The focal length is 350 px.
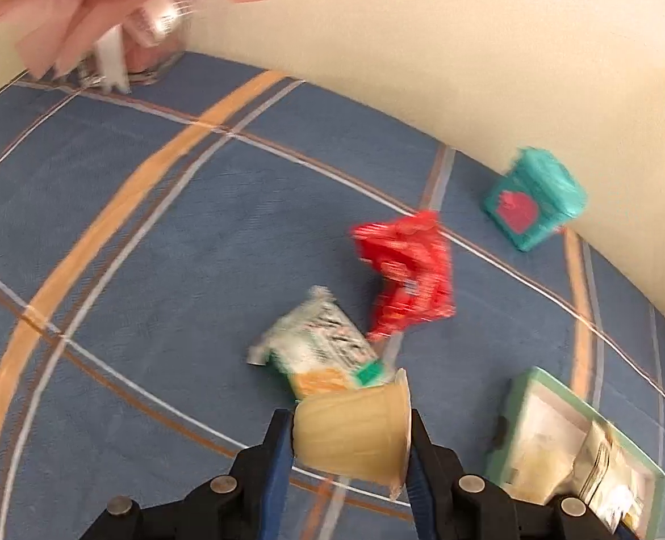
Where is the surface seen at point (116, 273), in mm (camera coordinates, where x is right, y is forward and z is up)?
(-147, 207, 4)

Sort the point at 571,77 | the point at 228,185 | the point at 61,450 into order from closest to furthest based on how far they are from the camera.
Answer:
the point at 61,450 → the point at 228,185 → the point at 571,77

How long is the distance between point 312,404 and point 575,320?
33.1cm

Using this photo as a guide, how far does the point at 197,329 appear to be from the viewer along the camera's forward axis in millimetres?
204

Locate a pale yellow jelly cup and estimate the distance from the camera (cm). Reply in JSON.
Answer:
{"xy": [352, 431], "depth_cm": 9.6}

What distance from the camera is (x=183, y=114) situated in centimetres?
30.7

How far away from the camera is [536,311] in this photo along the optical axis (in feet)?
0.96

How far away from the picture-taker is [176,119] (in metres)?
0.30

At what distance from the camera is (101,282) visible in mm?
201

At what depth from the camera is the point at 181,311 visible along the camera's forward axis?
0.21 meters

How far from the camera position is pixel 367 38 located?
0.36 meters

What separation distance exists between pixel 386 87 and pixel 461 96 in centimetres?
9.4

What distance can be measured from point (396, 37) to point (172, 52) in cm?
27.7

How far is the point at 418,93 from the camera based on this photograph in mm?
396

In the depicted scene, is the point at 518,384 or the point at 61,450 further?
the point at 518,384

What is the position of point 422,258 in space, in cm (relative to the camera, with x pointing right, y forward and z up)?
(5.6, 21.5, 0.8)

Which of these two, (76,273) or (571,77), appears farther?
(571,77)

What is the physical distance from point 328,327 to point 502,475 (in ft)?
0.49
